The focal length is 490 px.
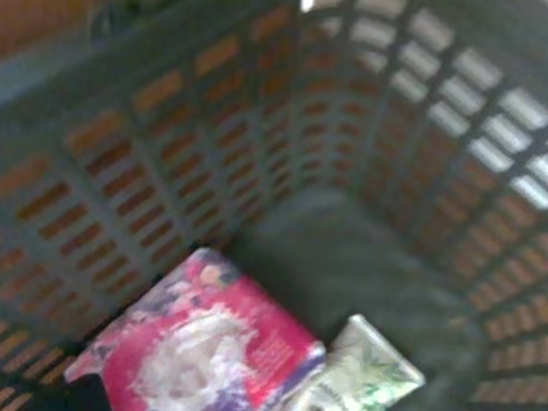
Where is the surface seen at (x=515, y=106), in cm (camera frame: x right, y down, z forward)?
(13.0, -5.4, 24.6)

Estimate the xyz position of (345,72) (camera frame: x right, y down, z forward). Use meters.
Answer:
(0.047, -0.087, 0.317)

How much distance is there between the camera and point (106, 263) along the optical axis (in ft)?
1.035

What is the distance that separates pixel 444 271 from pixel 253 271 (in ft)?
0.534

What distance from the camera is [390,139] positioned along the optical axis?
13.61 inches

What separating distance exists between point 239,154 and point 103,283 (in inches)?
4.67

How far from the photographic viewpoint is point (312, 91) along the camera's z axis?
328mm

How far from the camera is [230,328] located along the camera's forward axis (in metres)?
0.342

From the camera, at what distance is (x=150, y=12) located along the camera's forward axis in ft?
0.717

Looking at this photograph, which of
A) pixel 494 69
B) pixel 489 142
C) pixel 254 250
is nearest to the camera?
pixel 494 69

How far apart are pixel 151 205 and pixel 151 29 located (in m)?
0.114

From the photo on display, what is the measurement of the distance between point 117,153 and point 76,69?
5.4 centimetres

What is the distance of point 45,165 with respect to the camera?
232mm

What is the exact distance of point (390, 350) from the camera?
37.0 cm

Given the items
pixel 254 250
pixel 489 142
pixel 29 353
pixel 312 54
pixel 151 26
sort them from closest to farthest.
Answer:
pixel 151 26
pixel 489 142
pixel 312 54
pixel 29 353
pixel 254 250

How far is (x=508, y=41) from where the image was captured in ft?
0.766

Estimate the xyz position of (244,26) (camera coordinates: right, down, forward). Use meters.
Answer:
(-0.014, -0.090, 0.255)

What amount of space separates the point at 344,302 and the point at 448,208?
125 mm

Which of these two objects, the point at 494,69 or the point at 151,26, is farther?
the point at 494,69

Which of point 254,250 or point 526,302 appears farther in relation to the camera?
point 254,250

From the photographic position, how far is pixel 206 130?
0.288 meters

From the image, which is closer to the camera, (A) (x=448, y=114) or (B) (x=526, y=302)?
(A) (x=448, y=114)
